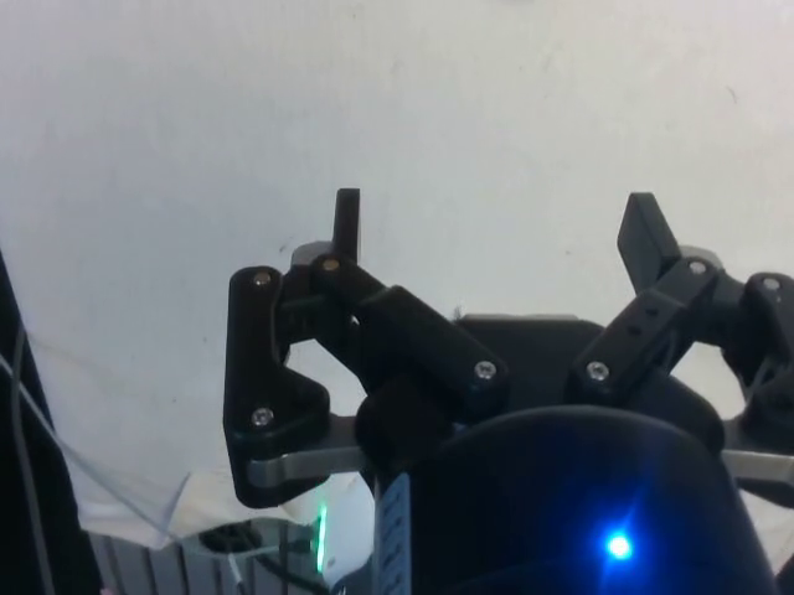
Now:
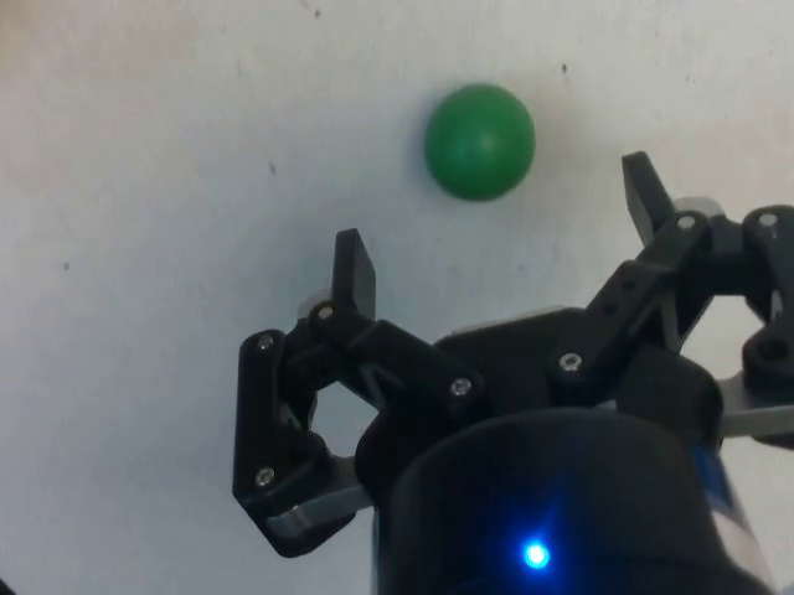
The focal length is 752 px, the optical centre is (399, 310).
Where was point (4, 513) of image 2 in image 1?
[31, 156]
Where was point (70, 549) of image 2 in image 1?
[71, 209]
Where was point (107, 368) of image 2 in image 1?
[191, 43]
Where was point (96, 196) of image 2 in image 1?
out of view
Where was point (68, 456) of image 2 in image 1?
[118, 116]
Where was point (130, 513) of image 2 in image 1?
[143, 187]
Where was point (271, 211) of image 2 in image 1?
out of view
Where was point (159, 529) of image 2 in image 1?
[159, 211]
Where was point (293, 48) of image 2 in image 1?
out of view
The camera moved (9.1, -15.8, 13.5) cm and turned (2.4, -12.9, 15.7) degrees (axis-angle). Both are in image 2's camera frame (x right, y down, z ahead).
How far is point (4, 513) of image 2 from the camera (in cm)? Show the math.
In image 1: (31, 156)
Lens distortion: small
Corrected for the turn = (31, 156) rotated by (-2.4, 12.9, -15.7) degrees = (202, 274)
Shift in y = 274 − 513 = -239 px
Pixels from centre = 274 − 310 = -36 px
Depth = (focal length × move down − pixels from centre × move ahead) / shift = (752 × (-15.8) − (-36) × 13.5) / (-239) = (-11881.6 − (-486)) / (-239) = -11395.6 / (-239) = 47.7 cm
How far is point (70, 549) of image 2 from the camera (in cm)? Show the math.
In image 1: (71, 209)
Lens distortion: small
Corrected for the turn = (71, 209) rotated by (-2.4, 12.9, -15.7) degrees = (247, 310)
Shift in y = 310 − 549 = -239 px
Pixels from centre = 310 − 310 = 0 px
Depth = (focal length × move down − pixels from centre × move ahead) / shift = (752 × (-15.8) − 0 × 13.5) / (-239) = (-11881.6 − 0) / (-239) = -11881.6 / (-239) = 49.7 cm
